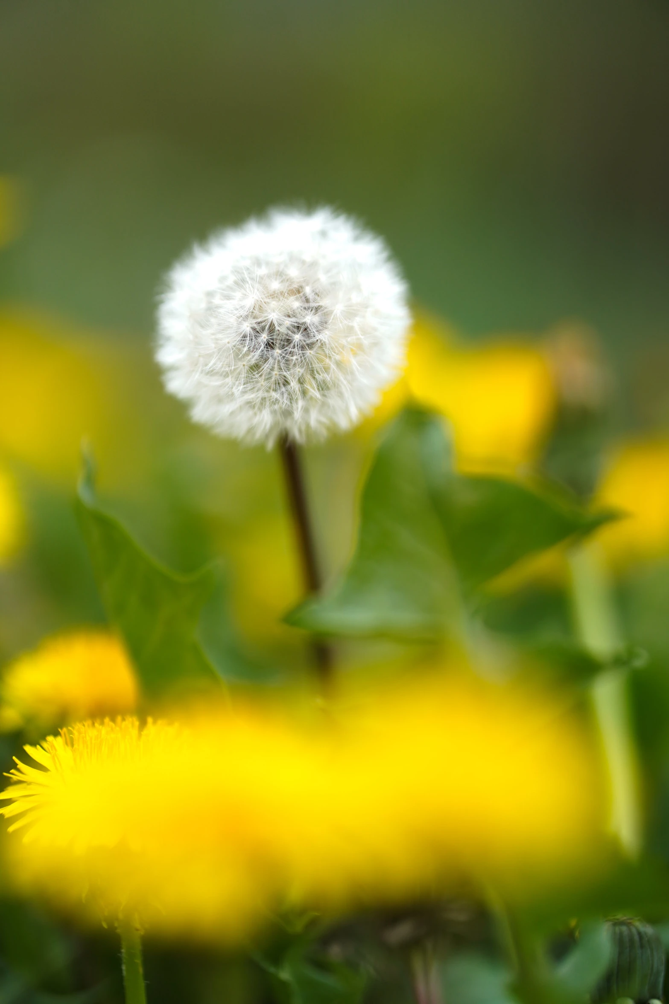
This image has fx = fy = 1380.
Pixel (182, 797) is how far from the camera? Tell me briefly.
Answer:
About 7in from the camera.
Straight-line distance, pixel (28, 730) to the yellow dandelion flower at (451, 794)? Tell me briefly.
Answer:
~3in
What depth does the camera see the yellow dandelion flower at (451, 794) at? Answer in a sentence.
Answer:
The depth is 7in.
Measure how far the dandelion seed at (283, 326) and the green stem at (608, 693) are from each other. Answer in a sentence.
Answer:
That's roughly 4in.
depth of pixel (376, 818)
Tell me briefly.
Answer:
Estimated at 7in.
